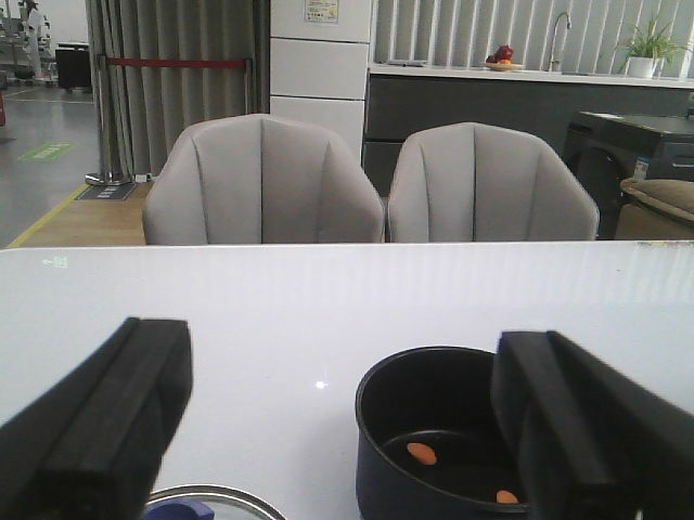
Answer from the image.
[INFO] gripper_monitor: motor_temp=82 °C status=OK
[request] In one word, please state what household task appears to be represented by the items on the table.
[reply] Cooking
[request] Please determine how far apart the lid at (233, 501) and the surface at (506, 455) are.
[reply] roughly 0.227 meters
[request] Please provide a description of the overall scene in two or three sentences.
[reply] Two dark gripper fingers extend over a white table holding a black pot with small orange pieces inside, and a partly visible lid with a blue knob lies nearby. Two light grey upholstered chairs stand on the far side of the table. Behind them are a dark counter with a white top, a potted plant, a faucet, white cabinets and a grey curtain.
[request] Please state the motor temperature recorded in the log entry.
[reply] 82 °C
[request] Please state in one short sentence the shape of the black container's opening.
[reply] The opening of the black container is round.
